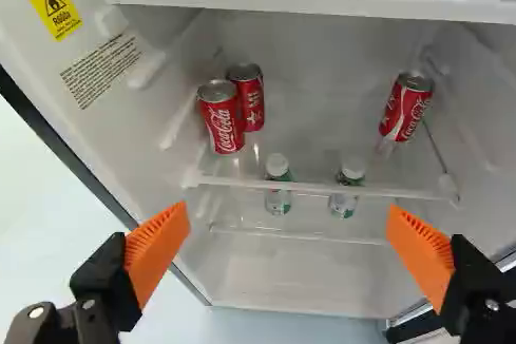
If you cut the picture in two and binned the half with the fridge @ x=110, y=1, which half, right or left, did you bin?
Answer:
left
Suppose a fan blew on the fridge @ x=110, y=1 from the side that faces the centre of the picture. Which way would it get pushed, right or left?
Answer:
left
